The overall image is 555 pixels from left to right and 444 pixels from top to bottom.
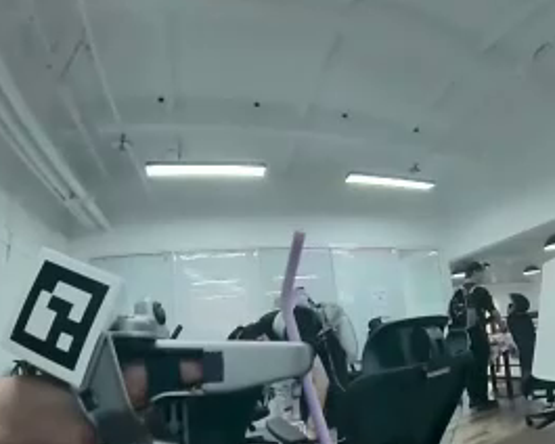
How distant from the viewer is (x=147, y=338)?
184 millimetres

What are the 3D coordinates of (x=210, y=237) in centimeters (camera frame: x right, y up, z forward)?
(-91.4, -19.8, 456.6)

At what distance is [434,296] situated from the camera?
14.573 feet

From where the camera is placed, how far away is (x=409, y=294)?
442.5 centimetres

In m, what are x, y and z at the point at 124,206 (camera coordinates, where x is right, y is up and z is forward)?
(-2.100, 0.278, 4.583)

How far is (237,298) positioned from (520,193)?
158.88 inches

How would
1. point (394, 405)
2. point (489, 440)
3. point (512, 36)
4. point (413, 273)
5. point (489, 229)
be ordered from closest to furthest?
1. point (394, 405)
2. point (489, 440)
3. point (512, 36)
4. point (489, 229)
5. point (413, 273)

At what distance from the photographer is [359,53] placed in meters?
3.257

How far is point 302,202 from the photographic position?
4.874 m

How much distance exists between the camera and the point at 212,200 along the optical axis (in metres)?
4.765

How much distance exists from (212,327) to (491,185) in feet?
14.200

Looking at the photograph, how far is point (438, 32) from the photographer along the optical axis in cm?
284.5

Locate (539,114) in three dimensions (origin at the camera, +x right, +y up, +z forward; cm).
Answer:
(309.5, 161.6, 320.3)

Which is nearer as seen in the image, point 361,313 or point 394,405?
point 394,405

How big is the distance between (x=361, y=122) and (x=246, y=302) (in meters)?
2.823

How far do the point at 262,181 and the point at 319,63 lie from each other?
1944 mm

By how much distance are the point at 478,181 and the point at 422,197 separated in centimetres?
108.0

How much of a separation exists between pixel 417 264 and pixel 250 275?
2557 mm

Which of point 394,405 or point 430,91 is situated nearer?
point 394,405

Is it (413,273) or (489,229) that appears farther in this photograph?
(413,273)

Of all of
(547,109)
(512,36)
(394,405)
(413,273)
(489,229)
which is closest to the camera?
(394,405)

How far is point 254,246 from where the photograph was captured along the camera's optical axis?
456.1cm

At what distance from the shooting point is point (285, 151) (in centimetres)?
463.6
